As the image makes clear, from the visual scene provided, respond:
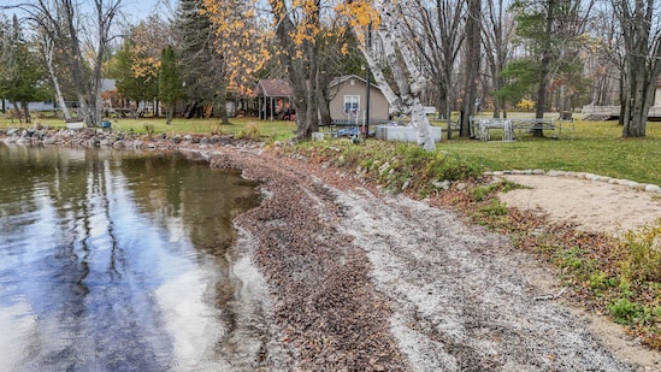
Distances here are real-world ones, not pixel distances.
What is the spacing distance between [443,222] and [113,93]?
1931 inches

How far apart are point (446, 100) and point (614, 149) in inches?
355

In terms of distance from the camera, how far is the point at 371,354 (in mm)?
4081

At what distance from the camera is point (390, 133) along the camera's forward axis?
1734cm

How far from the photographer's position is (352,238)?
7.51m

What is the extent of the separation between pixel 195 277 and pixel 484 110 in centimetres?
5853

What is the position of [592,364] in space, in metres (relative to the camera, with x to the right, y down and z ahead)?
(1.90, 1.29, 3.67)

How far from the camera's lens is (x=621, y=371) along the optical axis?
3549 millimetres

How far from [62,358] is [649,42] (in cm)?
2168

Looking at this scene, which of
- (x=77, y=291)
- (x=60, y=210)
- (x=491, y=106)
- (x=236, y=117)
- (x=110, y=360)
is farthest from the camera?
(x=491, y=106)

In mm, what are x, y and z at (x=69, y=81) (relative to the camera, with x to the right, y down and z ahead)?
(-22821, -9148, 44387)

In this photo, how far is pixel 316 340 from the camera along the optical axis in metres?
4.51

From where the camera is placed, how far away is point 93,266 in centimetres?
701

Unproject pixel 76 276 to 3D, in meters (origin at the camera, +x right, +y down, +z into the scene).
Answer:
(-3.33, 1.18, 6.63)

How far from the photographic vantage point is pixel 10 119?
40.6 m

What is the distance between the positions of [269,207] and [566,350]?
708 centimetres

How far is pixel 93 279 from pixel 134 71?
115 ft

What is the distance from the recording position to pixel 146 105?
47605 mm

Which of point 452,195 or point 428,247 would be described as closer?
point 428,247

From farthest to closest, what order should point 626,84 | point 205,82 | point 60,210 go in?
point 205,82 > point 626,84 > point 60,210

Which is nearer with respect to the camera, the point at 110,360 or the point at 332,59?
the point at 110,360

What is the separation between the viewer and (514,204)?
7.92m

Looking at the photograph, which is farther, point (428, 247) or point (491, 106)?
point (491, 106)
